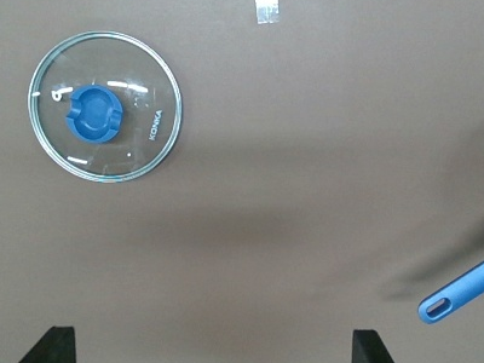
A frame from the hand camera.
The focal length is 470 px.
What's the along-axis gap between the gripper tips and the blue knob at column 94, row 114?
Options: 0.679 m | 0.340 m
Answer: 0.340 m
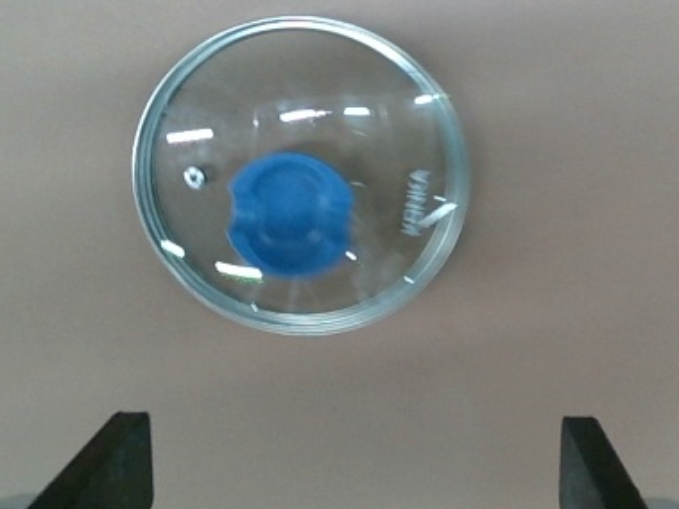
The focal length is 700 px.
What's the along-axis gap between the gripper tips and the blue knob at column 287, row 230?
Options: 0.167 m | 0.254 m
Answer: 0.167 m
